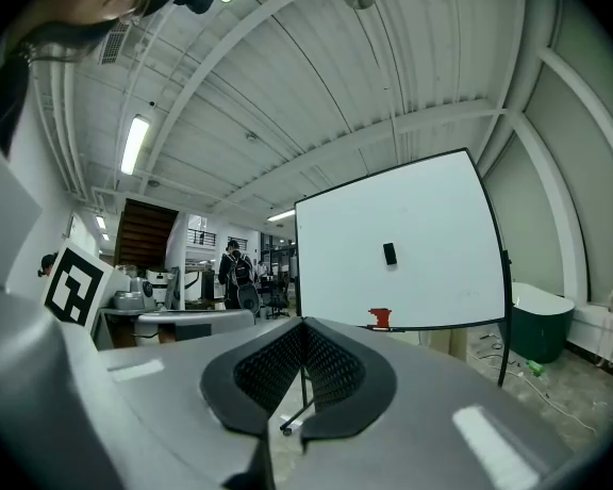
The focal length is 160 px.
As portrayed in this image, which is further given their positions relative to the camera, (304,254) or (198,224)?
(198,224)

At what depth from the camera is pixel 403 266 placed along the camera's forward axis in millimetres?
689

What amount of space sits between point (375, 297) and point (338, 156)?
2089mm

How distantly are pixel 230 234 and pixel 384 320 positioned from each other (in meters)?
3.919

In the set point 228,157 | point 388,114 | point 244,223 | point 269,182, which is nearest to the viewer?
point 388,114

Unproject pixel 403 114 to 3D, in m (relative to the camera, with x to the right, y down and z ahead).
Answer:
(1.101, -1.486, 1.357)

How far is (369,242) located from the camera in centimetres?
80.4

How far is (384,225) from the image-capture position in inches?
30.15

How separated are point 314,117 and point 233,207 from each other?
277.7cm

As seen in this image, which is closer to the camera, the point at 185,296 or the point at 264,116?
the point at 264,116

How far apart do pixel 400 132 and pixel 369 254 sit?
5.414ft

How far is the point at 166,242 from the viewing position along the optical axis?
13.255 feet

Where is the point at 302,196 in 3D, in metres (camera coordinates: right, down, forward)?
(-0.080, -1.026, 3.316)

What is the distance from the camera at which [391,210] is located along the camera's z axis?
75.2 cm

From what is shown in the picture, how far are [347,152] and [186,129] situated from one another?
2119 millimetres

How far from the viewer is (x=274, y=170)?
2.431 meters

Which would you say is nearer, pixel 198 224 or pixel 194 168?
pixel 194 168

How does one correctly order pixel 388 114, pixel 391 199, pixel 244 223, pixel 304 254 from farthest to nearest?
pixel 244 223 → pixel 388 114 → pixel 304 254 → pixel 391 199

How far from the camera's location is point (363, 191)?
851mm

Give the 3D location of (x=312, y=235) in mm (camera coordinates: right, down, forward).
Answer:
(37, -58, 1024)

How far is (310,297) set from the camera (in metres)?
0.968

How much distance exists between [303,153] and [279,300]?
3229 millimetres

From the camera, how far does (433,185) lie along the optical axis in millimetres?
629
